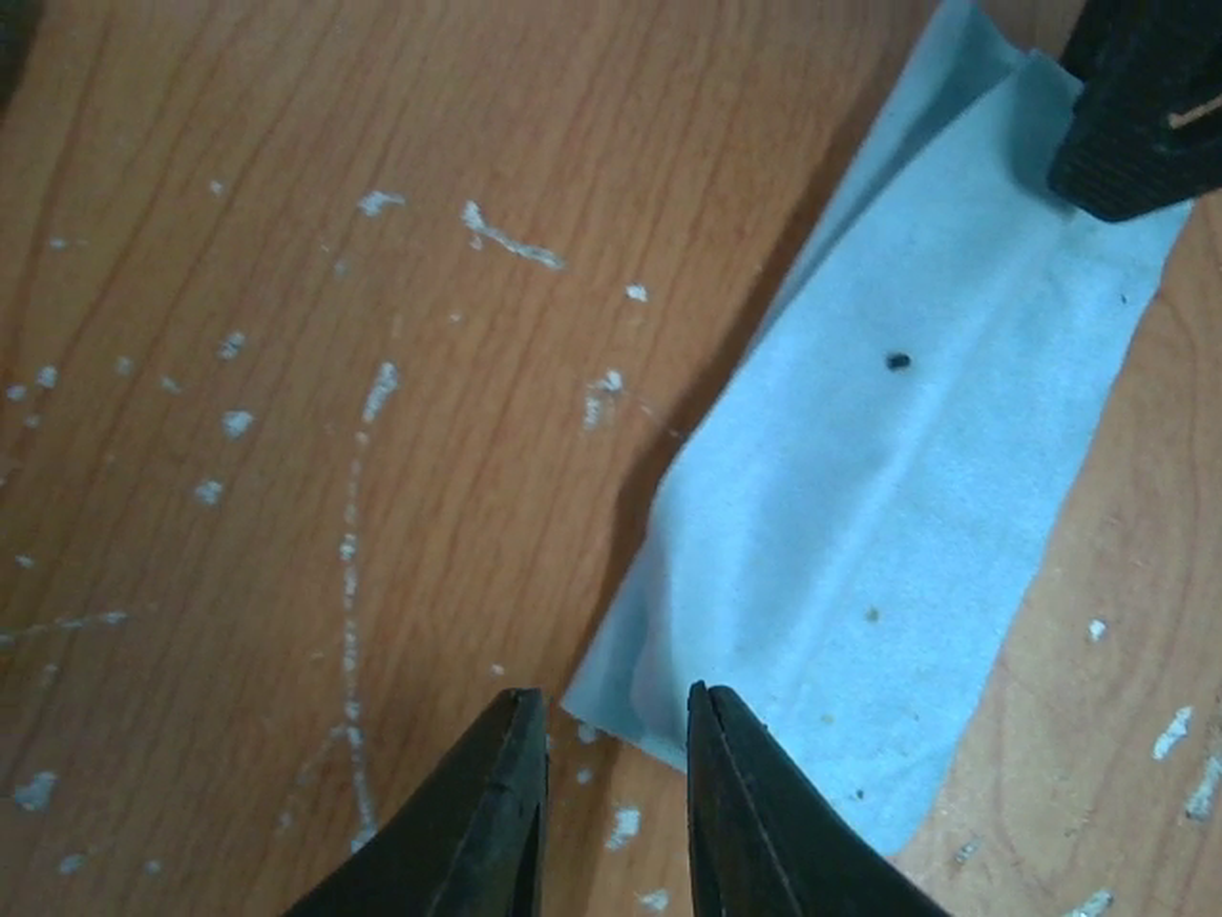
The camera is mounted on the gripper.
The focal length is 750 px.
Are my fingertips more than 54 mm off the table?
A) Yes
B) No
B) No
